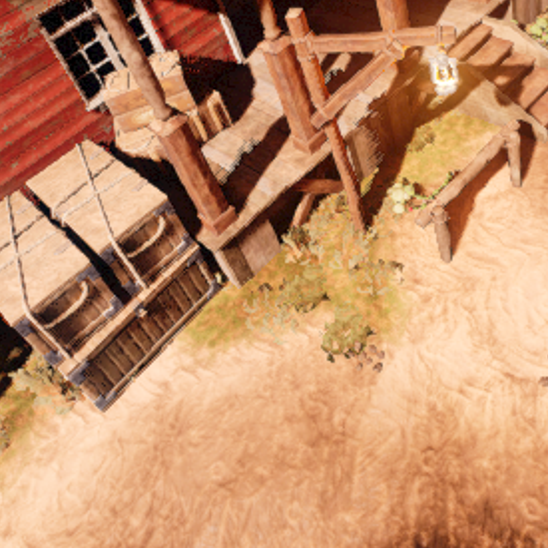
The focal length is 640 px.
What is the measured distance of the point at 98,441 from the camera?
791cm

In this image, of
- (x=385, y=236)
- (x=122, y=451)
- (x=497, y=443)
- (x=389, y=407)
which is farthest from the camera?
(x=385, y=236)

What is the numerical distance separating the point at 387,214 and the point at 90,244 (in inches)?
152

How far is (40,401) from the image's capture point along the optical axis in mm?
8406

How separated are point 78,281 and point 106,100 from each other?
8.62ft

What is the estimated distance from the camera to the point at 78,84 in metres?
8.71

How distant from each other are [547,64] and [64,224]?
23.3ft

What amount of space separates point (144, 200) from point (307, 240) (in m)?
2.31

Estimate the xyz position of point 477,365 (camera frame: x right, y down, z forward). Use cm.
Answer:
(219, 92, 698)

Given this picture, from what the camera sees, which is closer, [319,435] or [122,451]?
[319,435]

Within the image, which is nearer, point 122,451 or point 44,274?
point 44,274

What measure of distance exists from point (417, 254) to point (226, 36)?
188 inches

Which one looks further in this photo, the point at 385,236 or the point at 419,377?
the point at 385,236

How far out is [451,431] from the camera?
6.68 meters

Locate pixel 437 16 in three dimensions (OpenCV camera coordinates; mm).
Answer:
(2604, -4093, 9417)

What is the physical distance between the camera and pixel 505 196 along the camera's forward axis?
26.8 feet

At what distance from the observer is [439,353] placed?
7.18m

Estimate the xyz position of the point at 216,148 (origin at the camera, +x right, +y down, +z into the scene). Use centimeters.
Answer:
(-81, -184, 899)

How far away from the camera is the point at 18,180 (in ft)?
29.4

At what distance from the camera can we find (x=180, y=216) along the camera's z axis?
27.4 feet

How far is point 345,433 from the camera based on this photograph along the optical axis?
277 inches

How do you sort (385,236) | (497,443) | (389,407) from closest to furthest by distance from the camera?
(497,443)
(389,407)
(385,236)

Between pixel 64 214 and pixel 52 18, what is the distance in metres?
2.77
